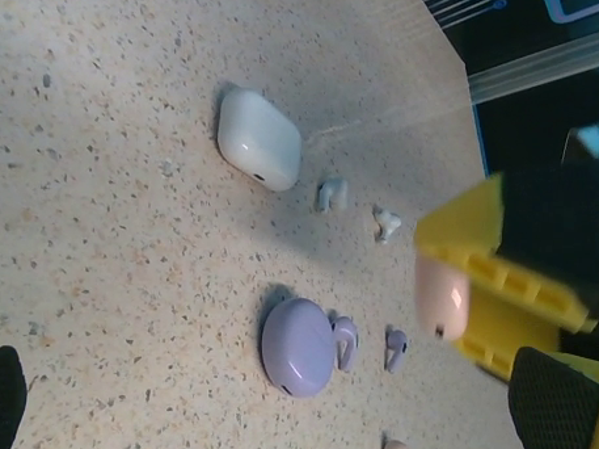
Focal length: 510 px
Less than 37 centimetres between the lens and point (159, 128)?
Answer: Yes.
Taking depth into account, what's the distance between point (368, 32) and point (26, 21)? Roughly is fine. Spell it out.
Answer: Thirty-eight centimetres.
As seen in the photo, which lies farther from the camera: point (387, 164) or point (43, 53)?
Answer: Point (387, 164).
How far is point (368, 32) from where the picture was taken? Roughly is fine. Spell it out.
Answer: Fifty centimetres.
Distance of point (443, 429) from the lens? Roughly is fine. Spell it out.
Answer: Forty-four centimetres.
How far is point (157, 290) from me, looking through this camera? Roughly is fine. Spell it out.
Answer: Twenty-one centimetres.
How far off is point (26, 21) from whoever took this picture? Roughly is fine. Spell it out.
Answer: Eighteen centimetres.
